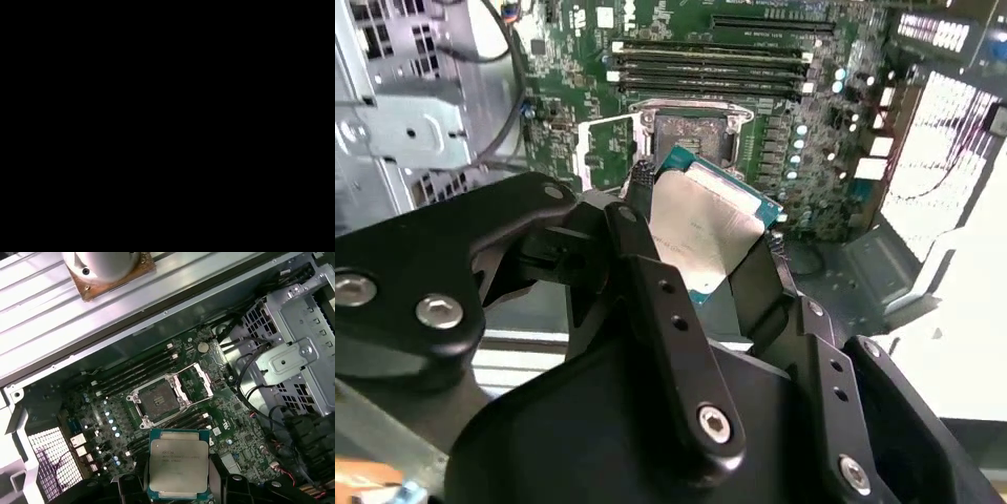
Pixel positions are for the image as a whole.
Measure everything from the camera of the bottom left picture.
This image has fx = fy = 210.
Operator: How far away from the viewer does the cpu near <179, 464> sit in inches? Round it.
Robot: Maybe 6 in.
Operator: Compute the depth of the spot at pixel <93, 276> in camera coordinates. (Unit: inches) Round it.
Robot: I'd say 15 in.
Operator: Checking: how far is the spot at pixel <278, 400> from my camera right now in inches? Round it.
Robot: Close to 15 in.
